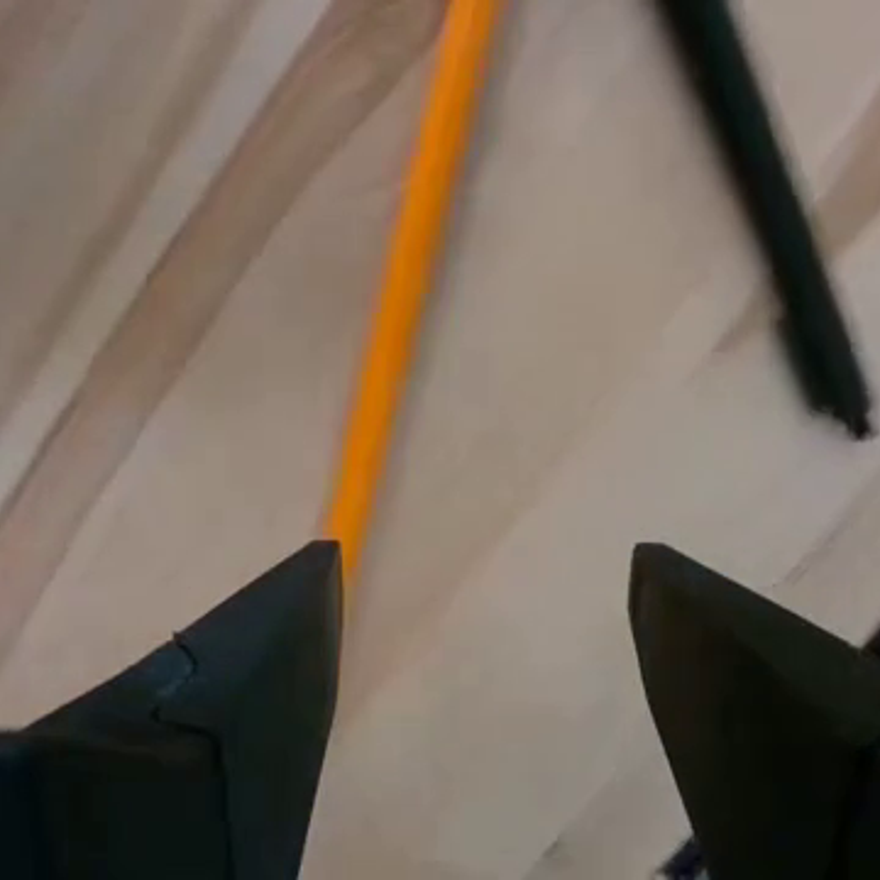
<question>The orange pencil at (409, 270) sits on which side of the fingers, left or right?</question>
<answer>Left</answer>
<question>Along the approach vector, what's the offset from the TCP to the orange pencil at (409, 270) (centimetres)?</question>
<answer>4.2cm</answer>
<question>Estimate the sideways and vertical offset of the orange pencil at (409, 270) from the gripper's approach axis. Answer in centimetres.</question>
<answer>Left by 1.3cm, up by 3.8cm</answer>
